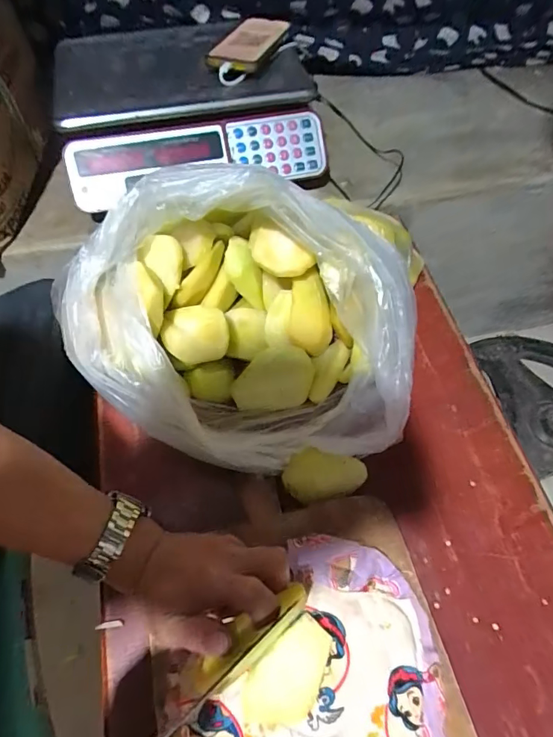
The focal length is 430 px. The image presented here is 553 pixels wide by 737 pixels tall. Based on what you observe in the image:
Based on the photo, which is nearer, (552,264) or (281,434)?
(281,434)

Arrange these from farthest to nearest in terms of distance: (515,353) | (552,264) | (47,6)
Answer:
(515,353), (552,264), (47,6)

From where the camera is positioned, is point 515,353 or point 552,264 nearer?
point 552,264

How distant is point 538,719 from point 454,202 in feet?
2.06

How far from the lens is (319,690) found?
332 mm

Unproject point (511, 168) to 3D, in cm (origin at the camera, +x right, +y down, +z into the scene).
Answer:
(35.7, -30.4, 64.6)

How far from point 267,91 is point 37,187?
405 millimetres

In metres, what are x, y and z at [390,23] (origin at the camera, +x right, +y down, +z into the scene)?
(0.203, -0.614, 0.756)

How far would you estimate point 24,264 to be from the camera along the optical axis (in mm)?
582

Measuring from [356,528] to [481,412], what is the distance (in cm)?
20.2

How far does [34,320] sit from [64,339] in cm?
10.7

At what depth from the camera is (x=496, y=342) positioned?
983 millimetres

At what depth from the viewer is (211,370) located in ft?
1.57

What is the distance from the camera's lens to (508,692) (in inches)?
14.03

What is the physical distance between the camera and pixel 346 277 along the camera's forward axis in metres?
0.39

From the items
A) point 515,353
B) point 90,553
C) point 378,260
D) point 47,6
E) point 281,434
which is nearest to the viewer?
point 90,553

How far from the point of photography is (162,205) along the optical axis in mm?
408

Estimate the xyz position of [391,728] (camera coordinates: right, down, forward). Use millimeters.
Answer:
(87, 271, 319)

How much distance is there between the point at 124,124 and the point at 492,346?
856 millimetres

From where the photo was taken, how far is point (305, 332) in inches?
18.65

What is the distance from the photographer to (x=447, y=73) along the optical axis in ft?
2.62

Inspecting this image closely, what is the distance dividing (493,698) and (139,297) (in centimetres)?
46.9

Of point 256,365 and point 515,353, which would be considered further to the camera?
point 515,353
